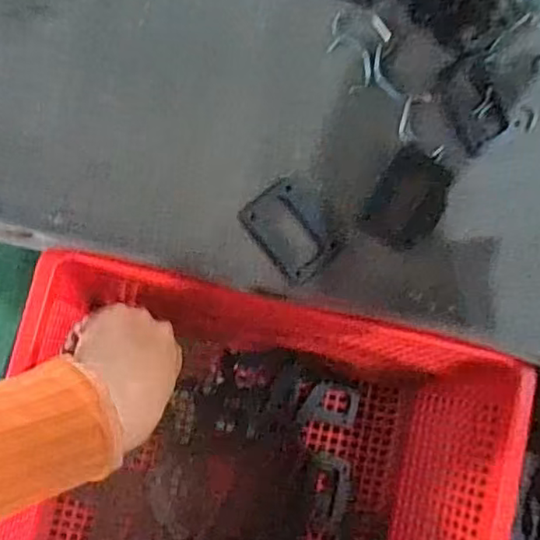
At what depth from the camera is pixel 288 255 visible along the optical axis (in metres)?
0.339

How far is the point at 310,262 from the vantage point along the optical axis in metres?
0.342

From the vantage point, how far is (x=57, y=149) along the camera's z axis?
32.2 cm

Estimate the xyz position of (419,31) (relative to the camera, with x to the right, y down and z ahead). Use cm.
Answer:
(7.9, -13.0, 36.7)

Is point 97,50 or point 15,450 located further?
point 97,50

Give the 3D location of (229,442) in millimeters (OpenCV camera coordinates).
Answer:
(-31, 126, 446)

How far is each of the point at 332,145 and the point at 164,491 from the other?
25.8 cm

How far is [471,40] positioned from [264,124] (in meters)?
0.124

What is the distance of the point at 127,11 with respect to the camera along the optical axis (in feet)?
1.102

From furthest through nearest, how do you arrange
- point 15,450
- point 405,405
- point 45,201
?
point 405,405 > point 45,201 > point 15,450

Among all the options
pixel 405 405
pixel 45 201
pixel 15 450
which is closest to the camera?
pixel 15 450

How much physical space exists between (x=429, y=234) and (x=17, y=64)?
0.789ft

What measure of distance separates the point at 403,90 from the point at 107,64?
162 mm

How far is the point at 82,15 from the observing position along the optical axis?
1.087 feet

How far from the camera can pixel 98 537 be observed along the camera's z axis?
1.364 feet

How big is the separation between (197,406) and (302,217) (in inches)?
6.98

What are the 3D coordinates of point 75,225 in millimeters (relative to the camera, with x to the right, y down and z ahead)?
(-106, -24, 325)

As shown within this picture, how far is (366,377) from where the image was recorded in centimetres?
47.5

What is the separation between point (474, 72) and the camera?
37.1cm

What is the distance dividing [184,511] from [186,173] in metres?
0.242

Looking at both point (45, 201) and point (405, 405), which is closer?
point (45, 201)

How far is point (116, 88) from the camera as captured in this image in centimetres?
33.1
